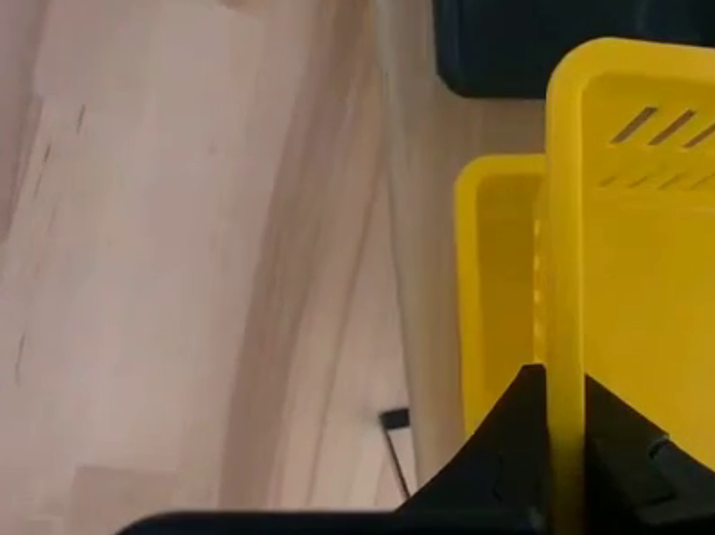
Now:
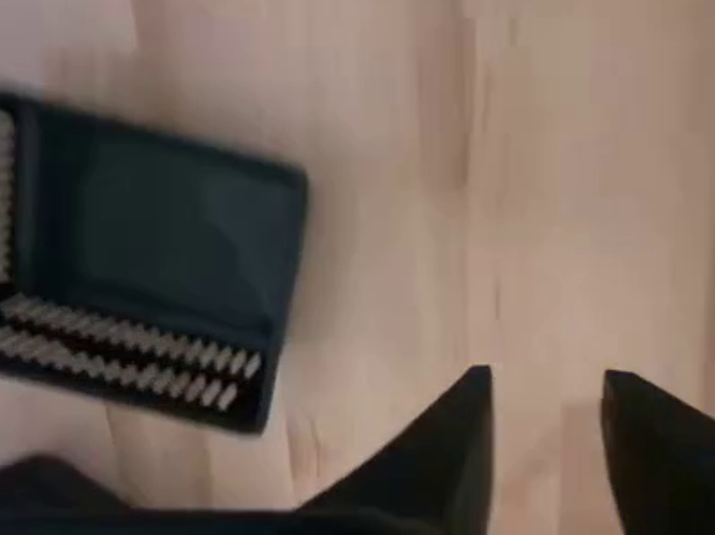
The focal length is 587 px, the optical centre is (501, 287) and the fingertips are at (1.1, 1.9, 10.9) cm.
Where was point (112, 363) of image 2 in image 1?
out of view
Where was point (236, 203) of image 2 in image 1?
out of view
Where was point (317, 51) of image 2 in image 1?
out of view
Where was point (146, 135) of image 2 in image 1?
out of view
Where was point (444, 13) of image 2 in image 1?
[14, 86]
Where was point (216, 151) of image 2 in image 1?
out of view
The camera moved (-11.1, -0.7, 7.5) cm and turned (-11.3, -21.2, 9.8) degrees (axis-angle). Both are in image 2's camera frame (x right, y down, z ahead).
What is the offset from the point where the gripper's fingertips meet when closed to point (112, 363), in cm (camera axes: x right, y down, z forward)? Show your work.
Same point in image 1: out of view, so can't triangulate
Estimated depth ≈ 23.9 cm
Right of the camera ≈ -16.1 cm
Down from the camera ≈ 3.1 cm
Offset = (right, down, depth) - fingertips = (-16.1, 3.1, 23.9) - (1.1, 1.9, 10.9) = (-17.2, 1.2, 13.0) cm
If I closed now, would that point be between the fingertips? no
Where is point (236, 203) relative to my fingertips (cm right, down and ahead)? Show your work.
Same point in image 1: out of view, so can't triangulate
Estimated depth ≈ 26.2 cm
Right of the camera = (x - centre x) · depth / focal length = (236 - 501) · 26.2 / 587 = -11.8 cm
Down from the camera = (y - centre y) · depth / focal length = (203 - 287) · 26.2 / 587 = -3.7 cm
Offset = (right, down, depth) - fingertips = (-11.8, -3.7, 26.2) - (1.1, 1.9, 10.9) = (-12.9, -5.6, 15.3) cm
If I closed now, would that point be between the fingertips? no
